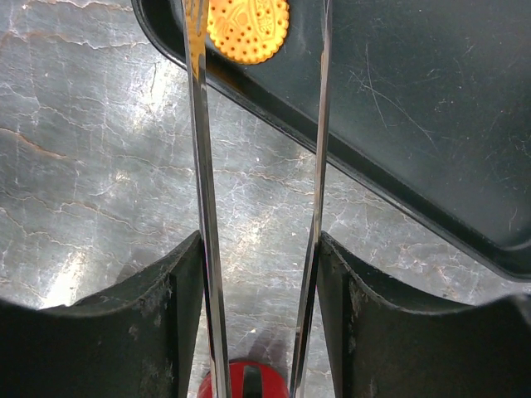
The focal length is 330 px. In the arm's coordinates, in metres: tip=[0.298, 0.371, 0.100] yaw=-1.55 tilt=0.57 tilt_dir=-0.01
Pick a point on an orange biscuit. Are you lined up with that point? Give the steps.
Orange biscuit: pixel (247, 29)
Where the gripper would land: (257, 187)
Gap right in the picture ~ -0.005 m
Gap up in the picture ~ 0.099 m
Picture right, in the arm's axes = (cos(yaw), sin(yaw)) = (cos(-1.55), sin(-1.55)) = (0.021, -1.000)
Picture up, in the arm's axes = (-sin(yaw), cos(yaw)) = (1.000, 0.021)
Move = gap right * picture right + gap up * picture up = -0.005 * (0.021, -1.000) + 0.099 * (1.000, 0.021) = (0.099, 0.007) m
Goal = tip + move = (0.298, 0.371) + (0.099, 0.007) = (0.397, 0.378) m
Length of the move = sqrt(0.099**2 + 0.007**2) = 0.099 m
Lined up (within 0.02 m)? 0.099 >= 0.02, so no
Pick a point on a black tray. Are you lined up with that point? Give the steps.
Black tray: pixel (430, 79)
Where the gripper would land: (257, 187)
Gap right in the picture ~ 0.112 m
Gap up in the picture ~ 0.073 m
Picture right, in the arm's axes = (cos(yaw), sin(yaw)) = (cos(-1.55), sin(-1.55)) = (0.021, -1.000)
Picture up, in the arm's axes = (-sin(yaw), cos(yaw)) = (1.000, 0.021)
Move = gap right * picture right + gap up * picture up = 0.112 * (0.021, -1.000) + 0.073 * (1.000, 0.021) = (0.075, -0.110) m
Goal = tip + move = (0.298, 0.371) + (0.075, -0.110) = (0.373, 0.261) m
Length of the move = sqrt(0.075**2 + (-0.110)**2) = 0.133 m
Lined up (within 0.02 m)? 0.133 >= 0.02, so no
